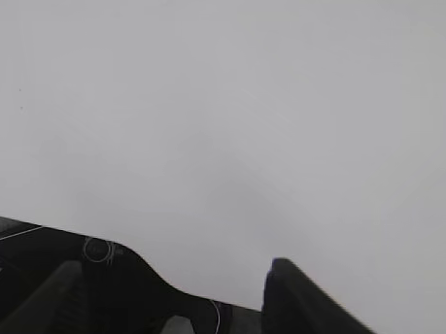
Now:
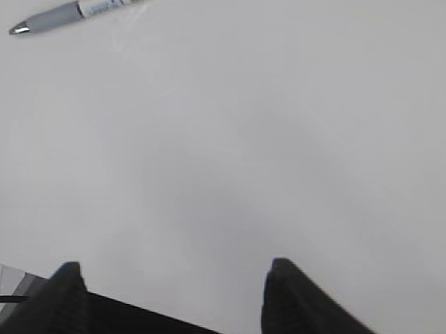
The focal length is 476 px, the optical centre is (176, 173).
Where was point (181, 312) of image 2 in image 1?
[83, 227]
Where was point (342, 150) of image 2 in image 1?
[216, 71]
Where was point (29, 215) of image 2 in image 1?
out of view
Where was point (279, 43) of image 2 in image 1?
out of view
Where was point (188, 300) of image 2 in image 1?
[89, 215]
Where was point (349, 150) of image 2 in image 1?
[221, 71]
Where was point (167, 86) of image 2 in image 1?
[67, 24]
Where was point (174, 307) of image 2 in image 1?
[76, 223]
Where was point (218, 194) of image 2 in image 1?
[113, 116]
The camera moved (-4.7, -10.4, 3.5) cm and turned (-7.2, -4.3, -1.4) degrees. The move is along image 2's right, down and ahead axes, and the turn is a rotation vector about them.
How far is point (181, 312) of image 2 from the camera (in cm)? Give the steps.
In image 1: (83, 227)
Lens distortion: small
With the camera's turn undone = (83, 227) rotated by (7.2, 4.3, 1.4) degrees = (120, 165)
Shift in y = 165 − 312 = -147 px
Pixels from centre = 165 − 173 = -8 px
Depth = (focal length × move down − pixels from centre × move ahead) / shift = (476 × (-10.4) − (-8) × 3.5) / (-147) = (-4950.4 − (-28)) / (-147) = -4922.4 / (-147) = 33.5 cm
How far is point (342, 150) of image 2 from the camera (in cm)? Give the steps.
In image 1: (216, 71)
Lens distortion: small
With the camera's turn undone = (216, 71) rotated by (7.2, 4.3, 1.4) degrees = (258, 7)
Shift in y = 7 − 150 = -143 px
Pixels from centre = 7 − 173 = -166 px
Depth = (focal length × move down − pixels from centre × move ahead) / shift = (476 × (-10.4) − (-166) × 3.5) / (-143) = (-4950.4 − (-581)) / (-143) = -4369.4 / (-143) = 30.6 cm
